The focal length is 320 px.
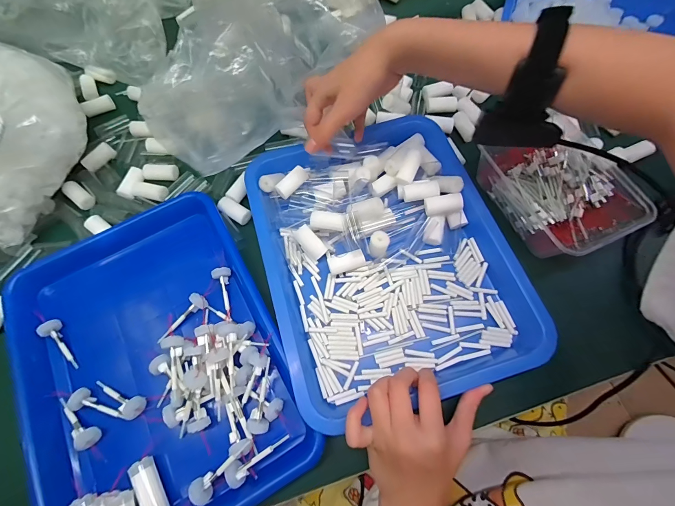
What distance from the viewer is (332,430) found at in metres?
0.29

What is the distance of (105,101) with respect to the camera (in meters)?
0.48

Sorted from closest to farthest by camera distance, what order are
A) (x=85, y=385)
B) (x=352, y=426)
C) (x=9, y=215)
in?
(x=352, y=426)
(x=85, y=385)
(x=9, y=215)

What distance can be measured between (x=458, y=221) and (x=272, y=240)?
0.711ft

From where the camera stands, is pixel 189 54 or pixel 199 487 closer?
pixel 199 487

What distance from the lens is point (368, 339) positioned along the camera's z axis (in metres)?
0.34

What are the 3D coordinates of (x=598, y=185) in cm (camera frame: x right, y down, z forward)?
(28.2, -7.3, 34.5)

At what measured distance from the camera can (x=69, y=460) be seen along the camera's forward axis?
1.004ft

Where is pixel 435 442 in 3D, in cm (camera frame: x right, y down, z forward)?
(7.8, 15.1, 25.4)

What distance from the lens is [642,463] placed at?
0.21 m

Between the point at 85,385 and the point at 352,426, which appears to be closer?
the point at 352,426

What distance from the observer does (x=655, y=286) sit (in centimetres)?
24.4

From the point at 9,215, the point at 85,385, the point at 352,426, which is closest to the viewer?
the point at 352,426

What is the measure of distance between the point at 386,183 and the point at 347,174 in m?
0.05

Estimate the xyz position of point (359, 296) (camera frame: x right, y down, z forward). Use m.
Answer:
(0.025, 0.049, 0.357)

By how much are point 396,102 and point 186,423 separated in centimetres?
46.3

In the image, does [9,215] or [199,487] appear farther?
[9,215]

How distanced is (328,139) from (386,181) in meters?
0.11

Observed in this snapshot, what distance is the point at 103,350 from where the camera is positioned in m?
0.36

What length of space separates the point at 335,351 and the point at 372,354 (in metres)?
0.04

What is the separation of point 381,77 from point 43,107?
40.4cm

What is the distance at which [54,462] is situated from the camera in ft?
0.97

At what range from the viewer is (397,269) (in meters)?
0.37
